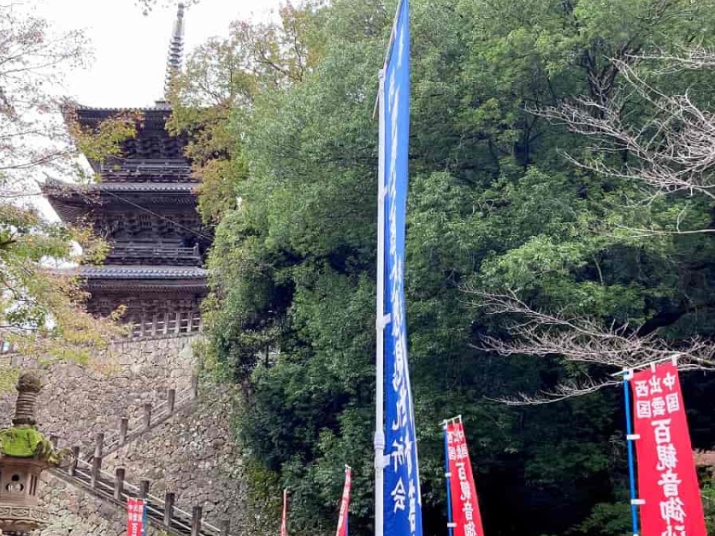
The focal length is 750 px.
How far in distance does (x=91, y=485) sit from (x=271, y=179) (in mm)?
8702

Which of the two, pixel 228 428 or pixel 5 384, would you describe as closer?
pixel 5 384

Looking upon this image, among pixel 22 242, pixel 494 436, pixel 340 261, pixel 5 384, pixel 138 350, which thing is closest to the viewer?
pixel 22 242

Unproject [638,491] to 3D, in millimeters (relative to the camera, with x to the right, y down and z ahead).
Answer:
(2604, 2075, 7024)

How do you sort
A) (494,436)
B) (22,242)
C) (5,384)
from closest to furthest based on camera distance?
(22,242) < (5,384) < (494,436)

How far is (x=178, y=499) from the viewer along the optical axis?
1922cm

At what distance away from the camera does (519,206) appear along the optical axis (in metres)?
12.6

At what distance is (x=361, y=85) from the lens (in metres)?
14.1

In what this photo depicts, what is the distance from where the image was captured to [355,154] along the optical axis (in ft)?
46.2

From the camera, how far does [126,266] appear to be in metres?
27.4

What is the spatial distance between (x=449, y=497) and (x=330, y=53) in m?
9.05

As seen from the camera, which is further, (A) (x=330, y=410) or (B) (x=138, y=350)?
(B) (x=138, y=350)

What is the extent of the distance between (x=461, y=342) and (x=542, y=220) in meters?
2.47

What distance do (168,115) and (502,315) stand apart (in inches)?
816

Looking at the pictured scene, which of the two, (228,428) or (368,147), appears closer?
(368,147)

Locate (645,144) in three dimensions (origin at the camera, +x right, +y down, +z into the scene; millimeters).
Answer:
(4703, -2017, 12754)

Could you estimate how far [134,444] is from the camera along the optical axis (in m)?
21.1

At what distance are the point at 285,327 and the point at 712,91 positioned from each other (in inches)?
383

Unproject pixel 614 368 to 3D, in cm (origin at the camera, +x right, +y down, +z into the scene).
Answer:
(442, 175, 1316)

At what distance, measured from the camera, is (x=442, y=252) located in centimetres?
1255

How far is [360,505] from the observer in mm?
13889

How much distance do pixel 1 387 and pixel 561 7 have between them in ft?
37.9

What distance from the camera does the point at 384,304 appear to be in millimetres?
4035
